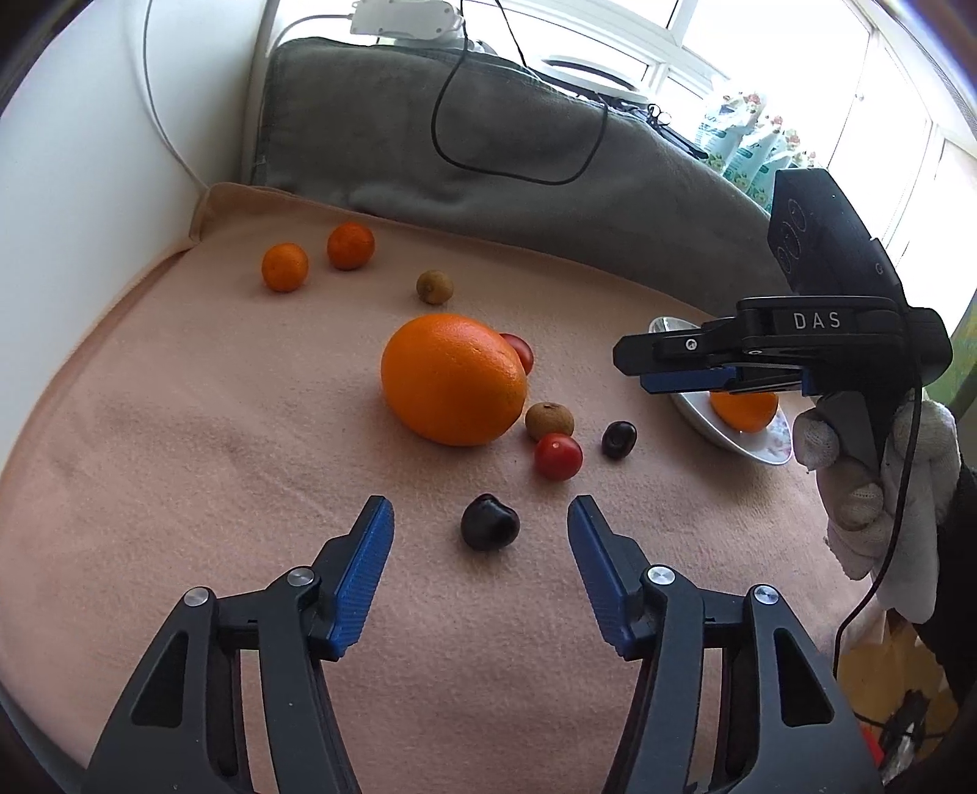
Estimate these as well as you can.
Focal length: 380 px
Is the peach cloth at [182, 427] neither left of the centre nor in the exact middle of the photo?
Answer:
no
To look directly at the peach cloth at [182, 427], should a person sharing the camera's viewpoint turn right or left?
Answer:
left
